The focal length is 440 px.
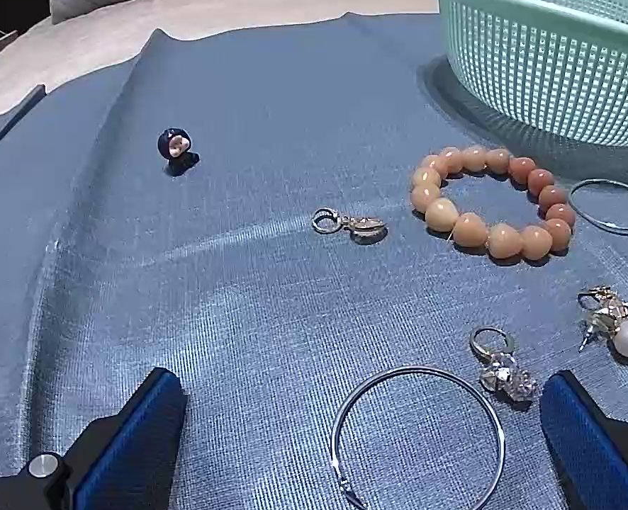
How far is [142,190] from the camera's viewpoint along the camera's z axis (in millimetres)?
184

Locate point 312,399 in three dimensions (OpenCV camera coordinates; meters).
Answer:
(-0.001, 0.037, 0.108)

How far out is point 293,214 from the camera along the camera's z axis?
16.3 cm

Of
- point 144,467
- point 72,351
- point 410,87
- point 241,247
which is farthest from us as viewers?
point 410,87

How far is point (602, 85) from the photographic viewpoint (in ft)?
0.497

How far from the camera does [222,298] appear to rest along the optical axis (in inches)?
5.31

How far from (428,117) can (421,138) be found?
0.023m

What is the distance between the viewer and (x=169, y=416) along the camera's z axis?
0.099 m

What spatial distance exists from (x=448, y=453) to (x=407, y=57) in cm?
27.2

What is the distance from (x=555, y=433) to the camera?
8.8 centimetres

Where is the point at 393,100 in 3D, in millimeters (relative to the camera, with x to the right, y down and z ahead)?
(44, -88, 234)

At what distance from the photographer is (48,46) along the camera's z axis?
26.15 inches

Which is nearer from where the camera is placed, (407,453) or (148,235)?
(407,453)

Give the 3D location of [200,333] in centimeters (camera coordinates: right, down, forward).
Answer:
(-3.4, 2.3, 12.5)

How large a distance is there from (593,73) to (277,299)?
16.1 centimetres

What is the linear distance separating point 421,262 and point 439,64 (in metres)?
0.195

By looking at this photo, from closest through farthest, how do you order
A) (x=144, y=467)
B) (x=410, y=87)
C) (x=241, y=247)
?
(x=144, y=467) < (x=241, y=247) < (x=410, y=87)

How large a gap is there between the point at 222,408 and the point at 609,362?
0.360 ft

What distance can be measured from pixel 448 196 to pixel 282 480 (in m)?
0.123

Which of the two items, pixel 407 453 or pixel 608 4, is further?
pixel 608 4

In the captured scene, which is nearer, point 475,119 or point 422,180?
point 422,180

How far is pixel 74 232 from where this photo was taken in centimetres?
15.3

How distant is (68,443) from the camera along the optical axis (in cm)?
9.8
